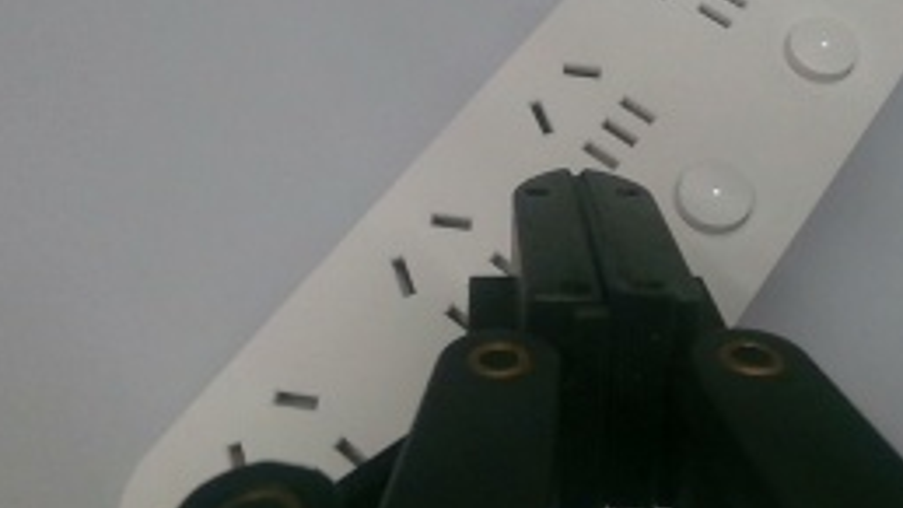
width of the switch button	1.5 centimetres.
depth of the power strip	14.1 centimetres.
